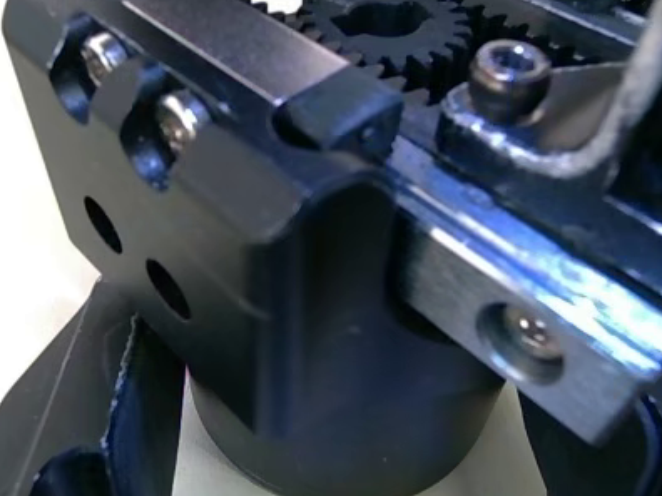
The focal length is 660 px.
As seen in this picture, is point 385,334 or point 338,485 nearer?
point 385,334

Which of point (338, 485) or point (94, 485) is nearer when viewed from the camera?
point (94, 485)

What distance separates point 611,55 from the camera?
6.3 centimetres

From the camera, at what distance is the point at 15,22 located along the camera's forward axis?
0.061m

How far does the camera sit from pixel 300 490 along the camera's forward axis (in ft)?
0.292

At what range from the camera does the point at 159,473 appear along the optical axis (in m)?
0.074

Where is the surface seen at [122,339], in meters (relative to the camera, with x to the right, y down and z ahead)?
(-0.022, 0.010, 0.068)

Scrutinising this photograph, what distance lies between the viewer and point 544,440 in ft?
0.266

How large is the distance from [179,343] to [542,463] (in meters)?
0.047

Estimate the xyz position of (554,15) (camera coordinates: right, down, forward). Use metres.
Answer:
(0.023, -0.024, 0.067)

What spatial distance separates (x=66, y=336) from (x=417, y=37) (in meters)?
0.048

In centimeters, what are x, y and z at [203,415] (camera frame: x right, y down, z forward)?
(-1.6, 2.1, 8.3)

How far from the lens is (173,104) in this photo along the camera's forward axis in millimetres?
53

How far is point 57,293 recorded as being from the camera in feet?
0.356

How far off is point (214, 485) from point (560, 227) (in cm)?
6.4

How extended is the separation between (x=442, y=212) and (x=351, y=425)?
30 millimetres

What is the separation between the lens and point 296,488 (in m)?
0.089

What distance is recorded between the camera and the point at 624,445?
0.067 m

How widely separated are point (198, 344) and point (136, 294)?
0.034ft

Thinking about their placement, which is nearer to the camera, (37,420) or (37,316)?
(37,420)
